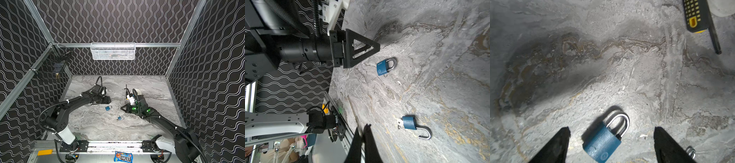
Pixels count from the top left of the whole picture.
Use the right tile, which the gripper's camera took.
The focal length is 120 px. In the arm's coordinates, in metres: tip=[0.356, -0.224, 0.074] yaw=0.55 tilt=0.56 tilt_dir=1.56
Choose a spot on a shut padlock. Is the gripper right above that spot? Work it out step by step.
Shut padlock: pixel (602, 144)
Where the gripper would land: (596, 109)
Gap right in the picture ≈ 0.005 m
Gap up in the picture ≈ -0.035 m
Picture right, in the arm's axes = (cos(yaw), sin(yaw)) = (cos(0.55), sin(0.55)) = (0.853, 0.523)
Picture up, in the arm's axes = (-sin(yaw), cos(yaw)) = (-0.523, 0.853)
Move = gap right × picture right + gap up × picture up = 0.005 × (0.853, 0.523) + (-0.035) × (-0.523, 0.853) = (0.023, -0.027) m
Target = tip + move = (0.356, -0.224) + (0.023, -0.027) = (0.379, -0.251) m
Length of the move = √(0.023² + (-0.027)²) = 0.035 m
Lined up (within 0.02 m)? 0.035 ≥ 0.02, so no
